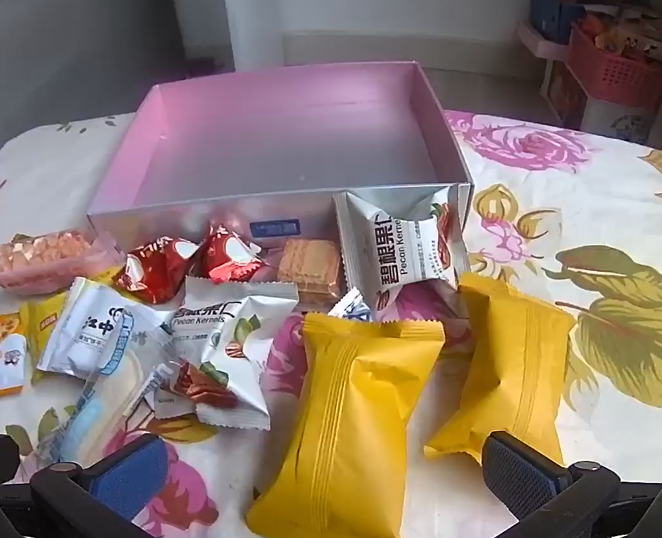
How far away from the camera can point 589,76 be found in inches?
32.47

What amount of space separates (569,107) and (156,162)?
3.058 ft

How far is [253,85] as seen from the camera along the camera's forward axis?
42.9 centimetres

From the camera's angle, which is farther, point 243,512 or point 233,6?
point 233,6

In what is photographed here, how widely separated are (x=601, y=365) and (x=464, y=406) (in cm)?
10.5

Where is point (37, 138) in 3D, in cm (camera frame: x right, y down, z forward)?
(-33.2, -15.7, 46.5)

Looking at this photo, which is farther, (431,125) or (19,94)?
(19,94)

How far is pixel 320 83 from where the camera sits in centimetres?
43.4

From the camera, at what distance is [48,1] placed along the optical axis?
1.934 feet

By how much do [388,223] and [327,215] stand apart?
0.052 meters

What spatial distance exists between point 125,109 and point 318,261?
0.814 metres

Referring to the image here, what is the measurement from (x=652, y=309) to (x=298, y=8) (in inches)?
45.16

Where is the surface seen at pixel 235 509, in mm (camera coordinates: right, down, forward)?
(-45, 112, 204)

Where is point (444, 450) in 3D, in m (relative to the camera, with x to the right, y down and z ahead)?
(0.051, 0.080, 0.200)

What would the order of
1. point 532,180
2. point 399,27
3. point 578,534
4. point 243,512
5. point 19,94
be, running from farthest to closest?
point 399,27 > point 19,94 > point 532,180 > point 243,512 > point 578,534

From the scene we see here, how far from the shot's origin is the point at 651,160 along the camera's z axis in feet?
1.321

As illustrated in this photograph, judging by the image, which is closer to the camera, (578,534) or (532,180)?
(578,534)

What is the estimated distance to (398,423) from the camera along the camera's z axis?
0.203m

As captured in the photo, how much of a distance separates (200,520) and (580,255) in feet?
0.961

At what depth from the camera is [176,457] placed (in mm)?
226

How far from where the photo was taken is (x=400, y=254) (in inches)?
10.03

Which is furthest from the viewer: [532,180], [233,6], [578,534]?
[233,6]

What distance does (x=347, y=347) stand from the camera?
0.700 feet
